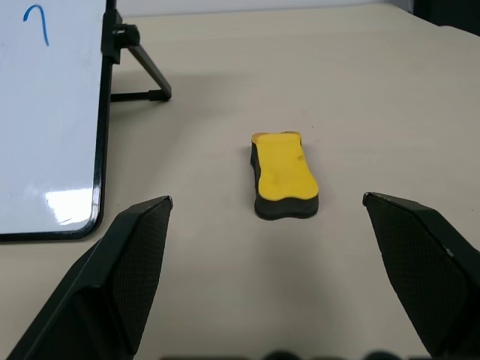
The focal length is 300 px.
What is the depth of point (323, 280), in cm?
14.6
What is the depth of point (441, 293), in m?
0.065
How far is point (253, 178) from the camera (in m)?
0.207
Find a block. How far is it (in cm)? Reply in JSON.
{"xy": [283, 175], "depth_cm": 18.1}
